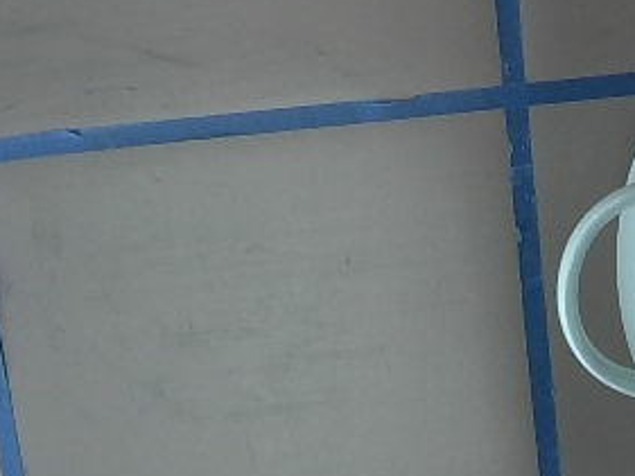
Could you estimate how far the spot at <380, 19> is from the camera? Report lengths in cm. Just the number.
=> 43
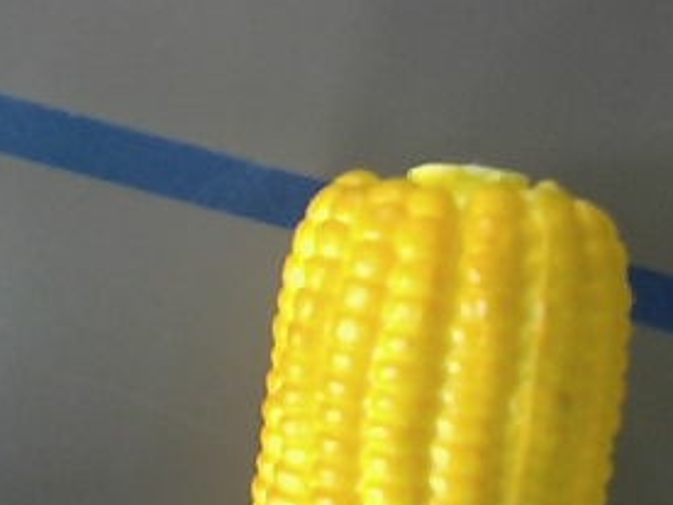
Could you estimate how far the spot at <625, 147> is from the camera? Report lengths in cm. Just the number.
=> 21
